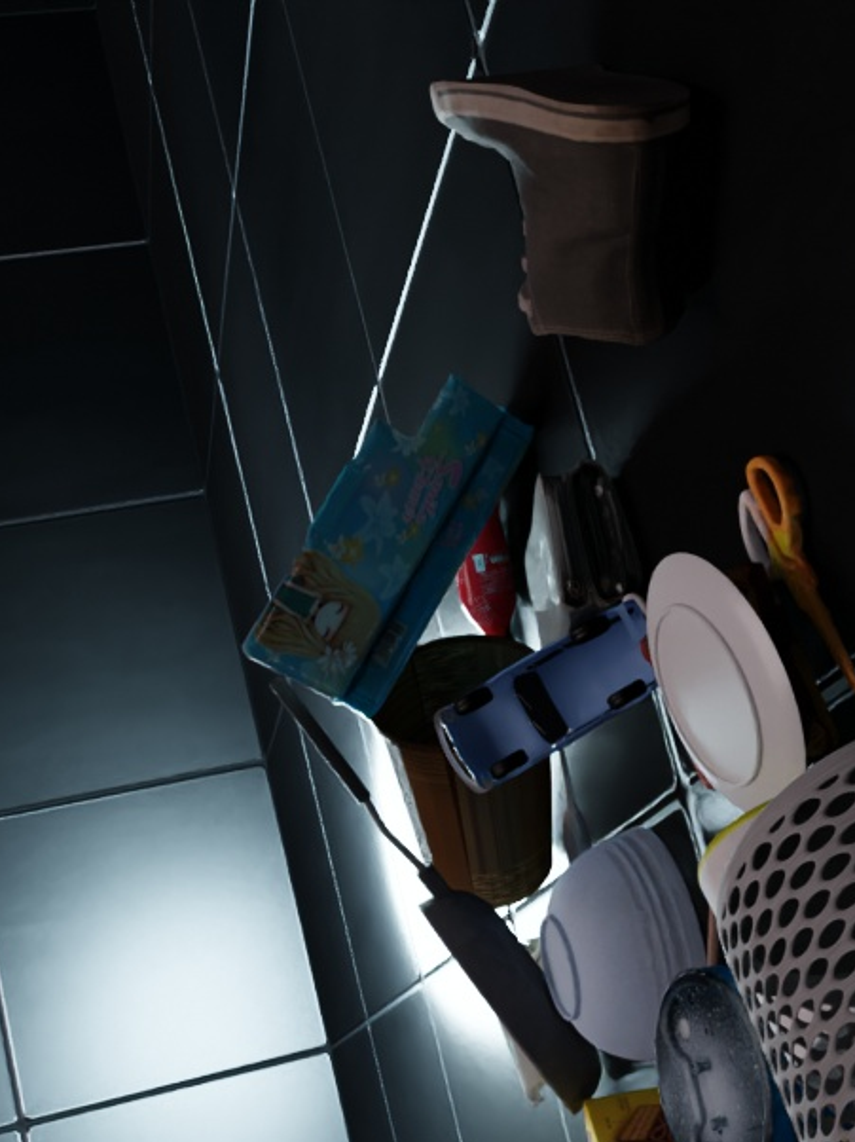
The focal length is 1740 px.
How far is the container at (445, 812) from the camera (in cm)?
126.4
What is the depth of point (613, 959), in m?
1.057
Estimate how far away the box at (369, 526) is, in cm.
115.9
